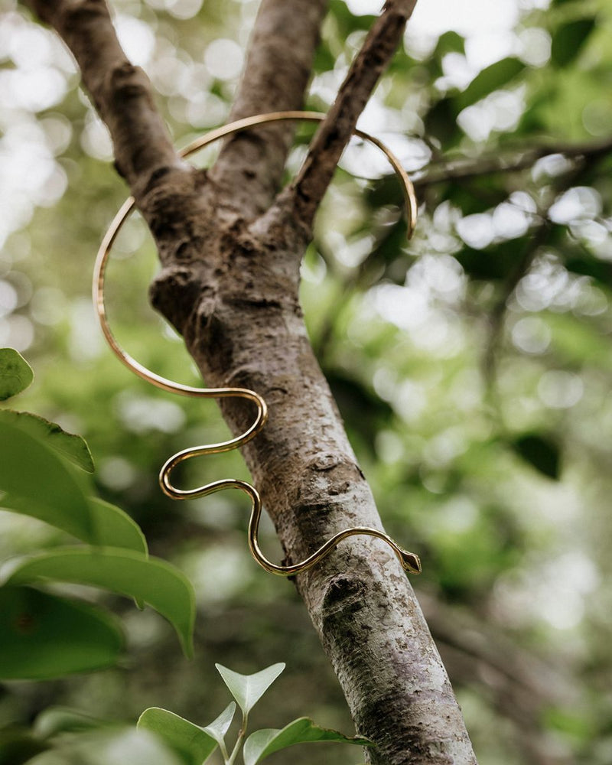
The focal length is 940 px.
9.9 inches of clearance, enough for the snake-shaped necklace?
Yes
Estimate depth: the snake-shaped necklace.
About 14.1 inches.
real length of the snake-shaped necklace?
Estimated 6.9 inches.
